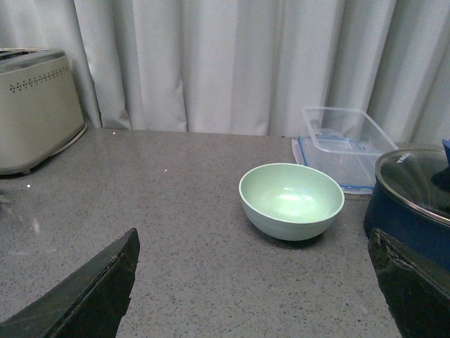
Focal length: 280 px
Q: Would you mind estimating how wide the green bowl located at x=292, y=202 is?
A: 5.0 in.
Q: Can you measure the green bowl located at x=292, y=202 to the toaster located at x=41, y=116?
A: 19.3 in.
Q: Depth to the green bowl located at x=292, y=202, please.
A: 16.6 in.
Q: Depth reading at the toaster located at x=41, y=116?
A: 20.8 in.
